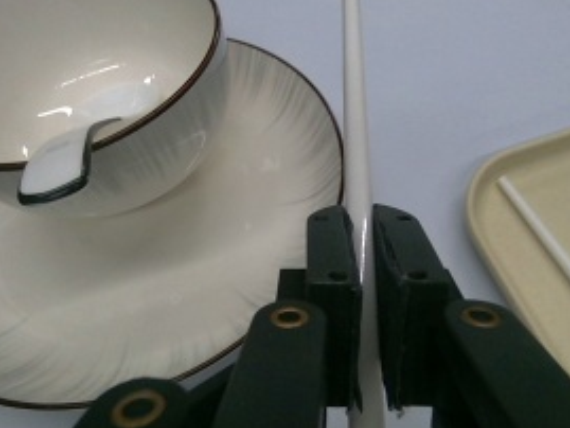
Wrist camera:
Which is closest to the camera between point 134,143 and the white chopstick located at 354,155?
The white chopstick located at 354,155
Which is closest to the camera between point 484,261 and point 189,179?
Point 484,261
Which is closest to the camera between point 121,369 and point 458,179?
Point 121,369
Which is closest to the camera between point 87,363 and point 34,244?
Point 87,363
what depth is the plate located at 73,291 at
0.191 meters
How far is the plate located at 73,291 away from point 189,179?
0.068 meters
How far are the white chopstick located at 354,155 and point 121,369 from each other?
0.112 meters
